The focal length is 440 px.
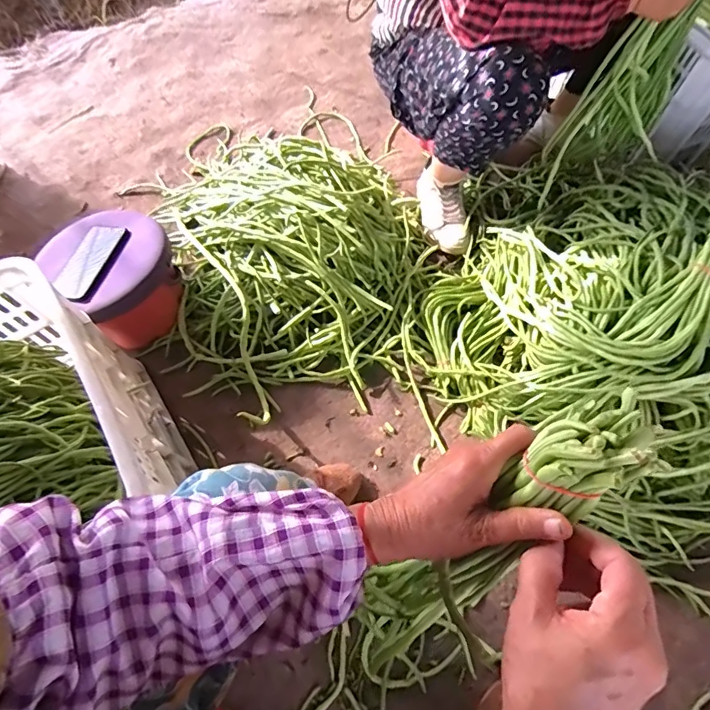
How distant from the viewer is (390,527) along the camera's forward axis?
0.289 m

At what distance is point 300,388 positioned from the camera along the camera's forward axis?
841mm

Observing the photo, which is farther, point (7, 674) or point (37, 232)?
point (37, 232)

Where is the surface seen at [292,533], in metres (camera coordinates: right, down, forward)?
(-0.038, 0.108, 0.266)

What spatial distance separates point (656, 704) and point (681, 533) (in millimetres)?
241

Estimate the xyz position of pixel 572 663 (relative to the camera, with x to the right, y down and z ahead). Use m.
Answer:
(0.110, 0.157, 0.223)

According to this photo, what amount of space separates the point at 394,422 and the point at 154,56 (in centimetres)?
122.0

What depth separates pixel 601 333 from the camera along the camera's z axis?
0.668 m

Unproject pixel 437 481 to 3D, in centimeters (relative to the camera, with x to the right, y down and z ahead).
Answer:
(5.5, 8.5, 29.5)

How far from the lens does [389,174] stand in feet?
3.383

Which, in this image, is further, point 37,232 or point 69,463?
point 37,232

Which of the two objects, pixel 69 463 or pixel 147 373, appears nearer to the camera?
pixel 69 463

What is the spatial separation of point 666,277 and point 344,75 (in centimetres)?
100.8

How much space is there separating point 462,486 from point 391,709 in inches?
21.52

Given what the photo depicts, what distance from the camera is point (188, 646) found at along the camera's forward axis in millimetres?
265

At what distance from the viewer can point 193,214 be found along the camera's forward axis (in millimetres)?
949

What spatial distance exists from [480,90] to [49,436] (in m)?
0.757

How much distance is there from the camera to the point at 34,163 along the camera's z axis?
3.480ft

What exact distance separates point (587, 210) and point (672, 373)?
0.339m

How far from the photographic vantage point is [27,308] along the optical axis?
638 mm

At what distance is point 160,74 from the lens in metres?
1.215

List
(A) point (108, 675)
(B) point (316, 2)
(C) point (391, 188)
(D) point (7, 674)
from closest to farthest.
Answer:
(D) point (7, 674) → (A) point (108, 675) → (C) point (391, 188) → (B) point (316, 2)

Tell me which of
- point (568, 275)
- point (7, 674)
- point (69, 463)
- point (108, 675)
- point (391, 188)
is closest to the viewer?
point (7, 674)
